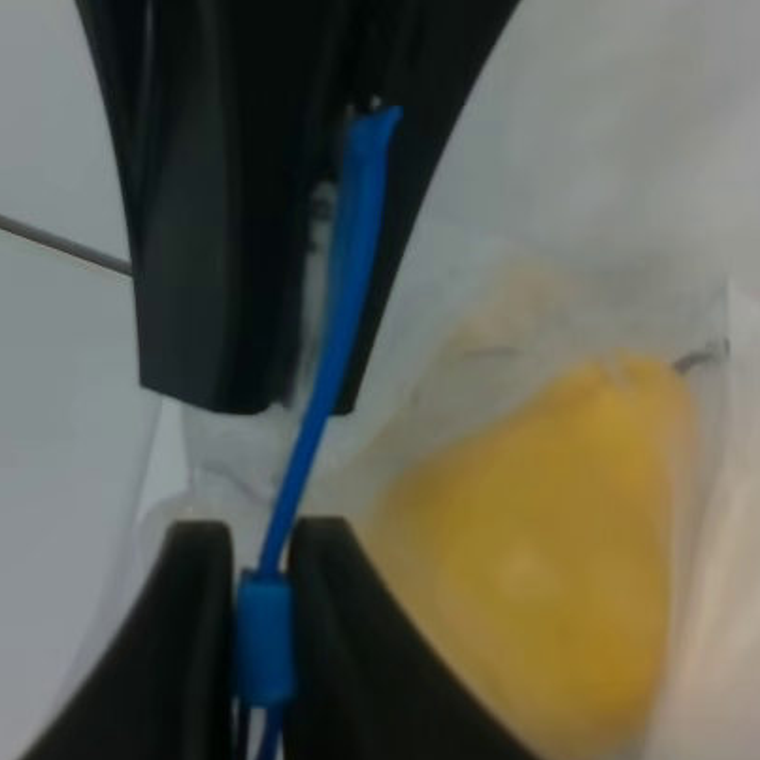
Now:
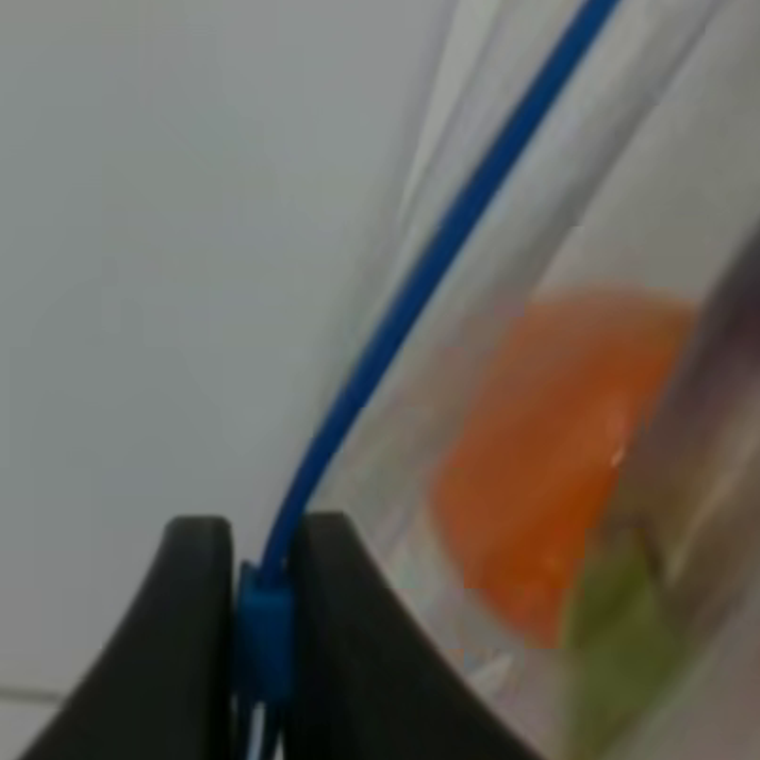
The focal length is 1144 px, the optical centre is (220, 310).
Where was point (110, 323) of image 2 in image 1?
out of view
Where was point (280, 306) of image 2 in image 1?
out of view
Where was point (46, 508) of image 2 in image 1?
out of view
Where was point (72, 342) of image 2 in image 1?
out of view
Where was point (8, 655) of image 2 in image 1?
out of view
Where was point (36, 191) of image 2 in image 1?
out of view
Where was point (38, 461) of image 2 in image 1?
out of view
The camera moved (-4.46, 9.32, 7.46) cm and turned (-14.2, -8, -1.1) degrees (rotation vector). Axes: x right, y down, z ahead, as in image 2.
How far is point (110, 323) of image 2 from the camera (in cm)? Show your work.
Match in image 1: out of view, so can't triangulate
Depth by eye: about 38.3 cm
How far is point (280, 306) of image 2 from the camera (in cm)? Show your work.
Match in image 1: out of view, so can't triangulate
Depth by eye: about 39.0 cm
